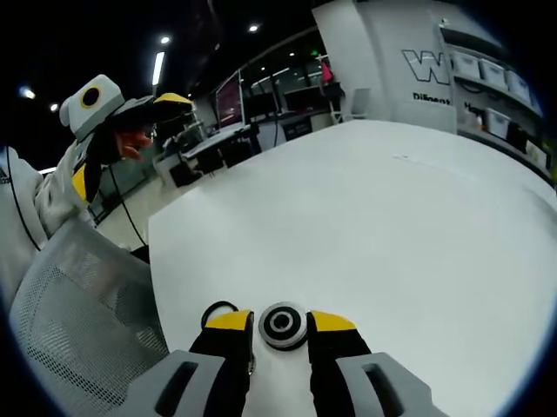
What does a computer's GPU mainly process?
Graphics and parallel calculations

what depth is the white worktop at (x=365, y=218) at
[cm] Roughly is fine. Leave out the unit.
24

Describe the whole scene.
A wide-angle view looks across a white table, with black and yellow gripper fingers around a round silver and black object near the bottom. On the left, a hand is near another white, black and yellow device, above a grey mesh item. Behind the table are desks with screens, a white wall with dark lettering, and shelves holding white bins under a dark ceiling with lights.

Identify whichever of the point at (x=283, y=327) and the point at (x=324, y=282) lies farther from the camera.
point at (x=324, y=282)

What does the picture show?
A gripper with yellow-tipped fingers is positioned around a small round object on a white table in an office-like room.

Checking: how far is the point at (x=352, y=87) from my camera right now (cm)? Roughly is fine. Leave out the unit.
172

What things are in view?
A white table, a small round silver and black object, a black ring, gripper fingers with yellow tips, a grey mesh item, another gripper device, desks, and shelves with white bins.

